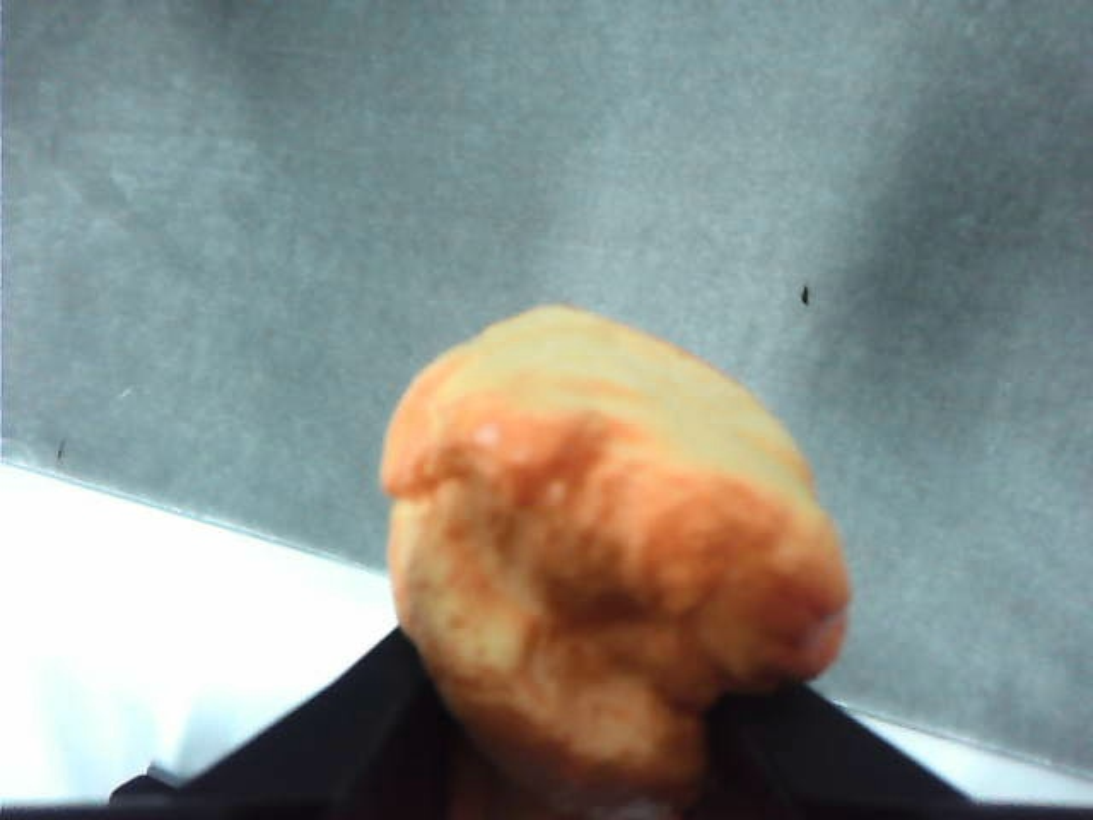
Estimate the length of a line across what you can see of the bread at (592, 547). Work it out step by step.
True size ≈ 5.1 cm
Opposite edges: (421, 370), (731, 691)
Apparent size = √((731 − 421)² + (691 − 370)²) = 446 px
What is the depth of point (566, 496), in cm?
7.5
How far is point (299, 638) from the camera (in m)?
0.331
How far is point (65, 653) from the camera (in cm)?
38.4
